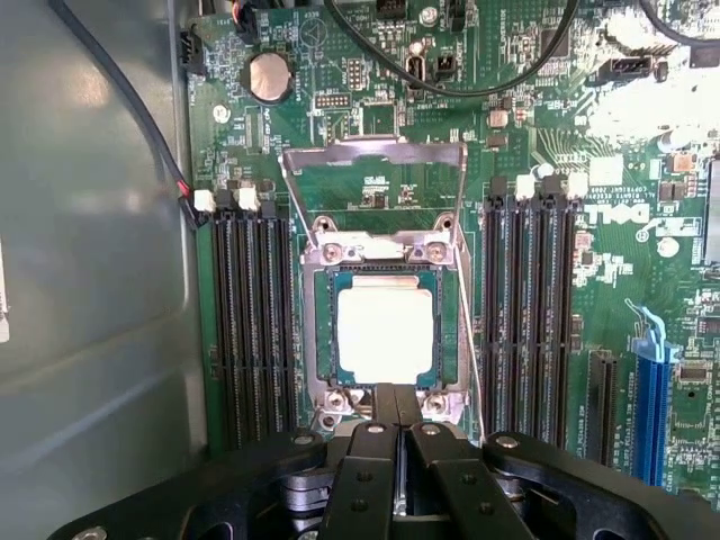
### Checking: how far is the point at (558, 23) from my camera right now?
18.2cm or so.

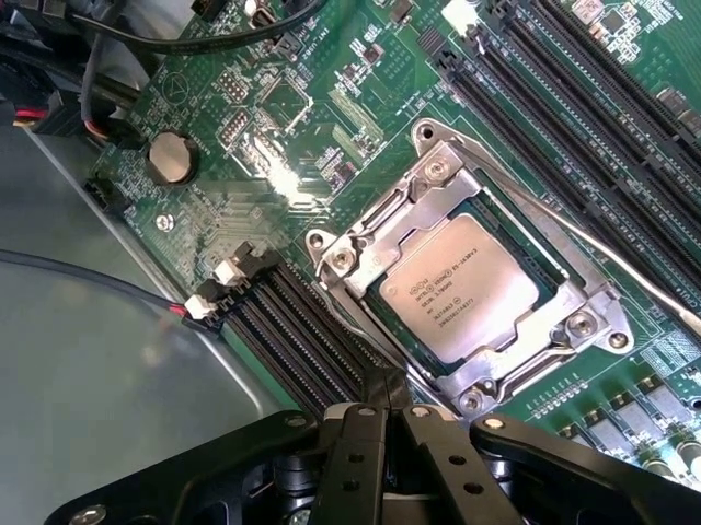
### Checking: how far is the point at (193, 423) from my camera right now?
16.7cm or so.

